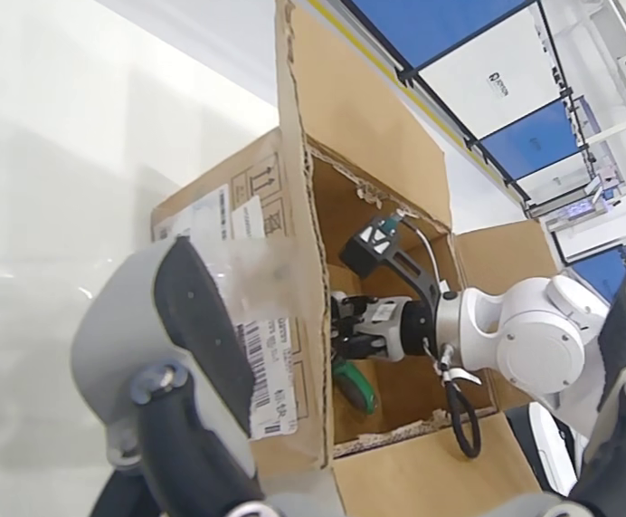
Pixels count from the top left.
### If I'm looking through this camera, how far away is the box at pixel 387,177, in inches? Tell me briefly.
The box at pixel 387,177 is at a depth of 17.1 inches.

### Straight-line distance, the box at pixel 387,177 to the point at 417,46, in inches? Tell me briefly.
distance from the box at pixel 387,177 to the point at 417,46 is roughly 113.2 inches

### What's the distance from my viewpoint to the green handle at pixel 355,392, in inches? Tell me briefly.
From the viewpoint of this photo, the green handle at pixel 355,392 is 18.2 inches away.

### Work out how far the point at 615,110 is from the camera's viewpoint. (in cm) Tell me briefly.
Along the camera's viewing axis, the point at 615,110 is 478.5 centimeters out.

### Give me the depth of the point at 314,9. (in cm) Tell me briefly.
The camera sees the point at 314,9 at a depth of 236.6 centimeters.

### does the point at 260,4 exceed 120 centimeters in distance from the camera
Yes

